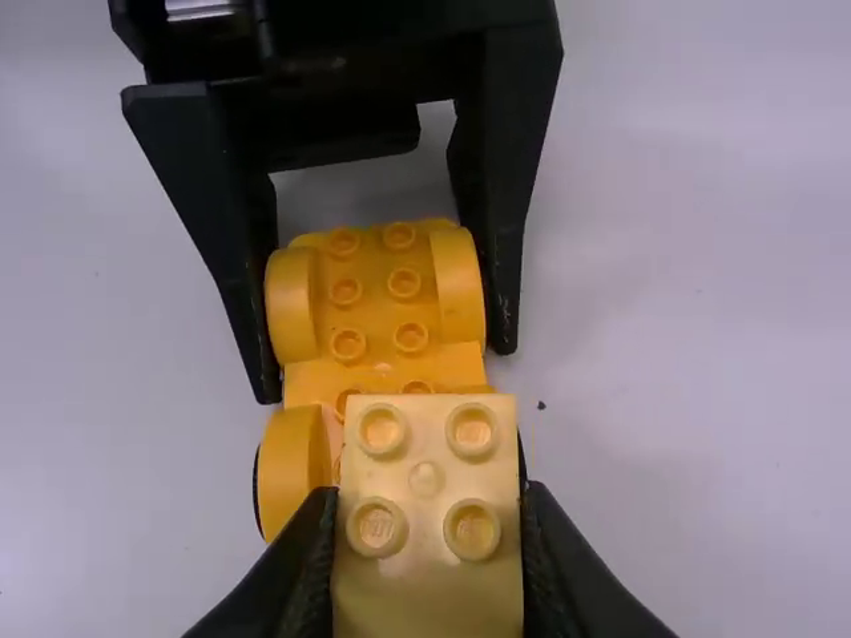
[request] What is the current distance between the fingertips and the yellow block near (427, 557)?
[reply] 0.4 in
